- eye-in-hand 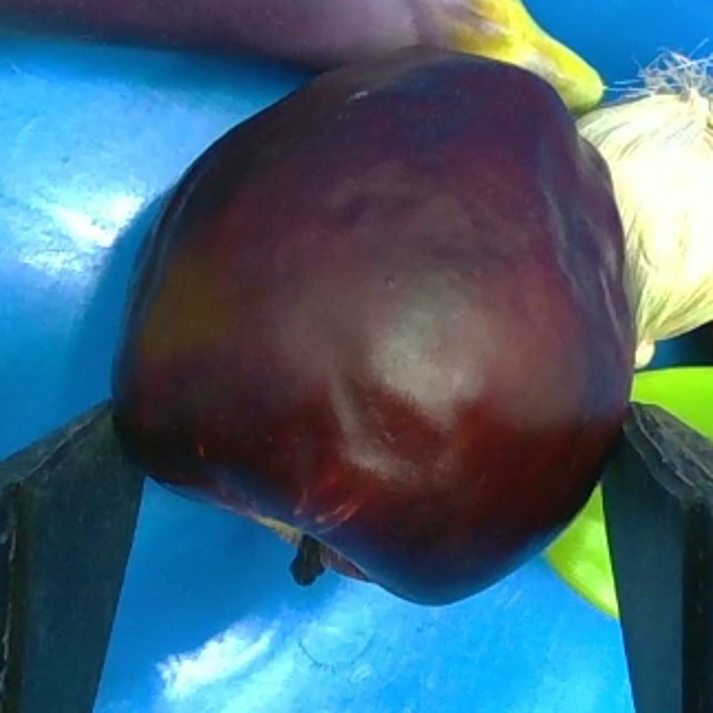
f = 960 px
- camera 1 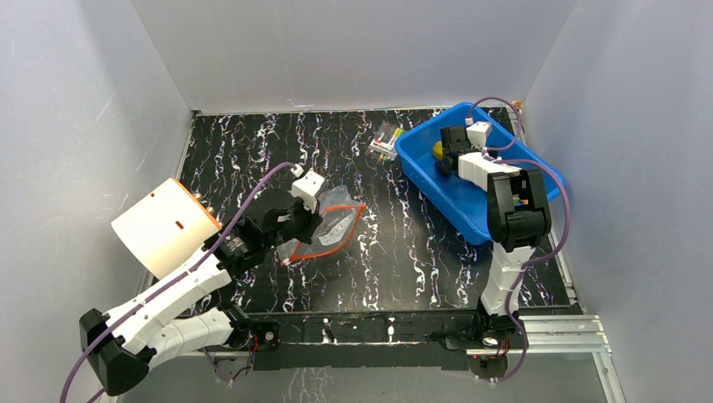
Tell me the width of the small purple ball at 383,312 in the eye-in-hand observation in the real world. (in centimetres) Roughly 6.9 centimetres.
